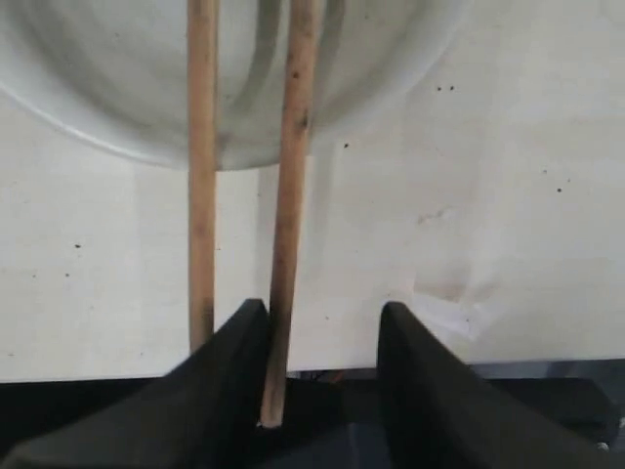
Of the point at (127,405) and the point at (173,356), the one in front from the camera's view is the point at (127,405).
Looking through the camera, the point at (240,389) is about 85 mm away.
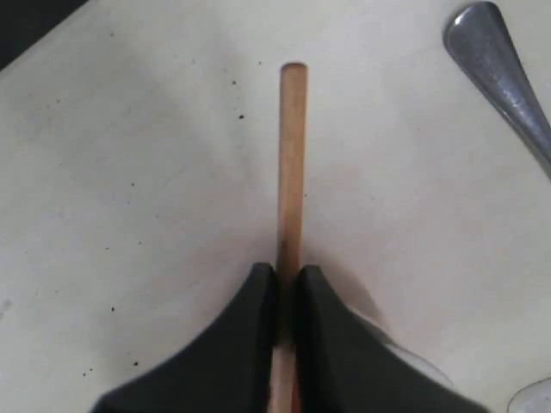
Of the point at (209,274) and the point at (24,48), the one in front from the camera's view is the point at (24,48).
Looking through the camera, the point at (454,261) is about 194 mm away.
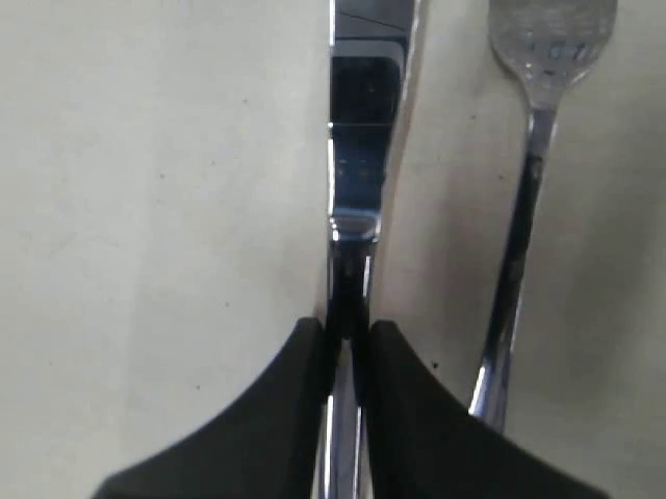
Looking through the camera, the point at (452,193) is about 121 mm away.
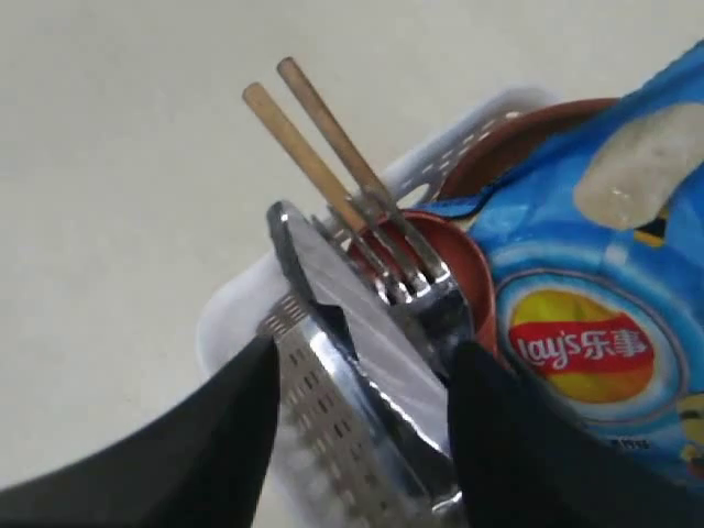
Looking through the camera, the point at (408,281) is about 155 mm away.
